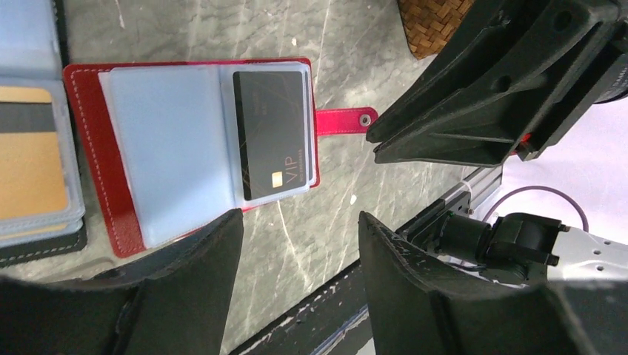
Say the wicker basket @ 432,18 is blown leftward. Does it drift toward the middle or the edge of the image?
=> the middle
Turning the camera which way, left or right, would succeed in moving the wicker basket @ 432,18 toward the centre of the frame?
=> right
